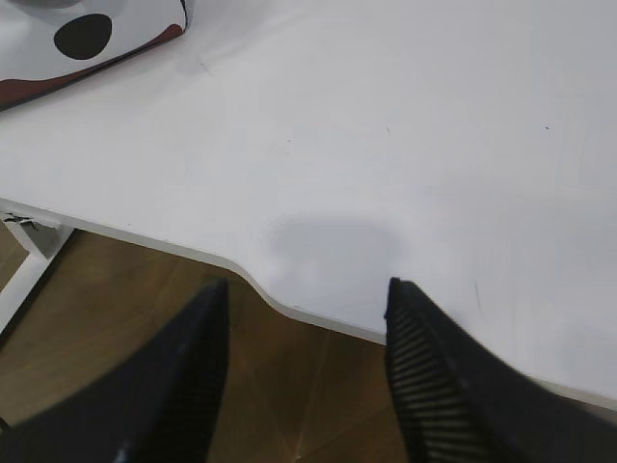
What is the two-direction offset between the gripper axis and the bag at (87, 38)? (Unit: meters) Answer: Left 0.190 meters and up 0.039 meters.
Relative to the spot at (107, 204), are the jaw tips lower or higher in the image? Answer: Lower.
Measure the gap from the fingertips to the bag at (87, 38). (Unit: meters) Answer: 0.411 meters.
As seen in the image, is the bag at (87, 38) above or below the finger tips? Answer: Above.
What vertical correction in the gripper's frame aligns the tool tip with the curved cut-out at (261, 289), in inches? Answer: Down 4.7 inches.
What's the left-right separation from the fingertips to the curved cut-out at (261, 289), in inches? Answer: Left 1.1 inches.
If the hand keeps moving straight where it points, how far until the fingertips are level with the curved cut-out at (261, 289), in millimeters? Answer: 191 millimeters.
